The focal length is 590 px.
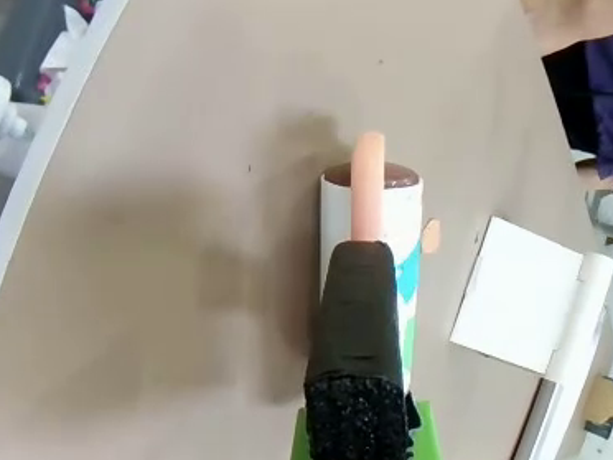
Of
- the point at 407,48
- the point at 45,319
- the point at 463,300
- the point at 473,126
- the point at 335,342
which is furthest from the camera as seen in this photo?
the point at 463,300

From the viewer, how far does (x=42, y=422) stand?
17.3 cm

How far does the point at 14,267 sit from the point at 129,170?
4.7 centimetres

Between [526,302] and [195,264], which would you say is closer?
[195,264]

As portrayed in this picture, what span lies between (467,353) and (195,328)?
31.8 cm

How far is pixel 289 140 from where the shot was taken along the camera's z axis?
9.37 inches

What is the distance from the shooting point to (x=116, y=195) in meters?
0.18

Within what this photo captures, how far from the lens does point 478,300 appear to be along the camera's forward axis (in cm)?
43.7

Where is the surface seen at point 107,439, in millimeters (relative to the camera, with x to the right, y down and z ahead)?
(-72, 74, 196)

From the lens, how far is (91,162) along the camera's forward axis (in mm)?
169

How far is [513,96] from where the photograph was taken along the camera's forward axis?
42.2 cm

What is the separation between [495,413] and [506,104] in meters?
0.36

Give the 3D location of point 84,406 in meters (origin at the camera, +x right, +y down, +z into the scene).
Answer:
(-0.075, 0.058, 0.185)

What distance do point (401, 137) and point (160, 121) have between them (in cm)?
15.5

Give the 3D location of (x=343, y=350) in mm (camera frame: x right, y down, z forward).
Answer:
(7, 24, 115)

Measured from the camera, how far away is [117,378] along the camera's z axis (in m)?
0.19

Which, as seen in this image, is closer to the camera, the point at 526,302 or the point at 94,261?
the point at 94,261

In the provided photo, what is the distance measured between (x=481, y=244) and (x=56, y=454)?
347mm

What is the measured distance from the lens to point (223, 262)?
224 mm

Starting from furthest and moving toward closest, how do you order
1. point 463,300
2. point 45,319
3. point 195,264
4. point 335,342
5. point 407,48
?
point 463,300 > point 407,48 > point 195,264 > point 45,319 > point 335,342

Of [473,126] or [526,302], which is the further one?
[526,302]

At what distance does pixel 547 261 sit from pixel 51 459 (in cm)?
38.7

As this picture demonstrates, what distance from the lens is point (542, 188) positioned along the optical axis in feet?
1.77
